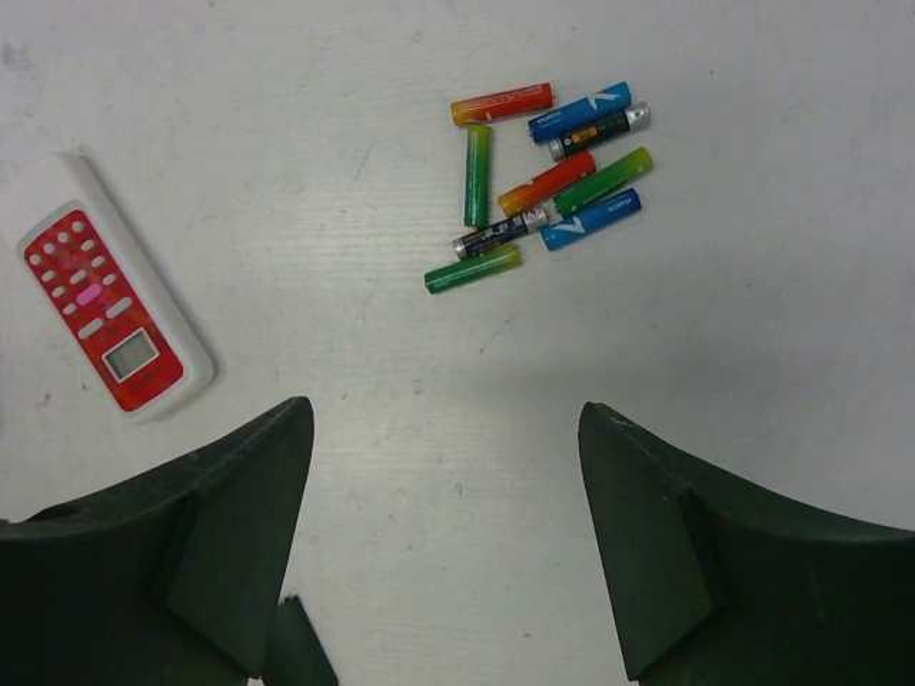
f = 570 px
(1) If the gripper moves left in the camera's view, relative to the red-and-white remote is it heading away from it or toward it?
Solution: toward it
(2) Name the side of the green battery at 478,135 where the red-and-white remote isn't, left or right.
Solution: right
